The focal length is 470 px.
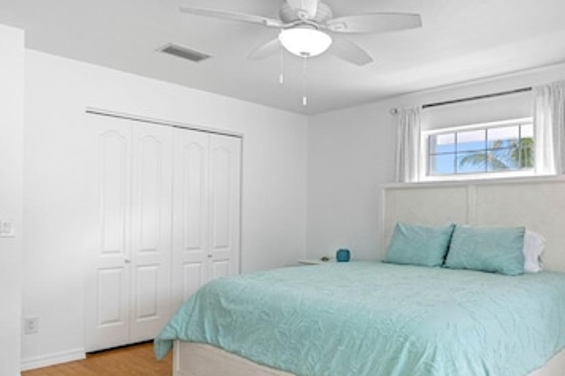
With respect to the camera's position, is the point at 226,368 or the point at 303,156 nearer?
the point at 226,368

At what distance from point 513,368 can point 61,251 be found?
3575mm

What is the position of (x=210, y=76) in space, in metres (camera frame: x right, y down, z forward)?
(-0.61, -0.99, 4.50)

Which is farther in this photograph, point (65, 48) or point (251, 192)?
point (251, 192)

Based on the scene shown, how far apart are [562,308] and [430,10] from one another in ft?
6.57

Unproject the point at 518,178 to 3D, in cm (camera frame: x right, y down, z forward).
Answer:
(197, -8, 363)

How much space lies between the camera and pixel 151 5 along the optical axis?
3.05 meters

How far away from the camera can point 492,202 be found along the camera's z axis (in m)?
3.78

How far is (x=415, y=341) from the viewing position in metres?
1.81

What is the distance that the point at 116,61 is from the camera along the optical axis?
4.21m

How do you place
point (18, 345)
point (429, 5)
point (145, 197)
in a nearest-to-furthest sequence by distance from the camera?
point (429, 5) → point (18, 345) → point (145, 197)

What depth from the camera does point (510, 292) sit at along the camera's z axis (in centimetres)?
239

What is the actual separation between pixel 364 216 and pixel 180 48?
8.28ft

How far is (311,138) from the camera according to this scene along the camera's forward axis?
5.87 meters

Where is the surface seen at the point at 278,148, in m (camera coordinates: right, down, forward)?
(-0.01, -0.45, 5.63)

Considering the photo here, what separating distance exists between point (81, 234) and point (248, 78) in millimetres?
1945

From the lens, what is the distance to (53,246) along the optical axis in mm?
4132

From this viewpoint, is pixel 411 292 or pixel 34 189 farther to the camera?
pixel 34 189

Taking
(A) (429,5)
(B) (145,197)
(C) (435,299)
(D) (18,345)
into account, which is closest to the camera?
(C) (435,299)

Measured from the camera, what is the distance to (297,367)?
7.45ft

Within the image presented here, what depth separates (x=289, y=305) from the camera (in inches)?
96.8

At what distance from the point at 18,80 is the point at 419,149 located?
329 cm

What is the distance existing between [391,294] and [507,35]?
1969mm
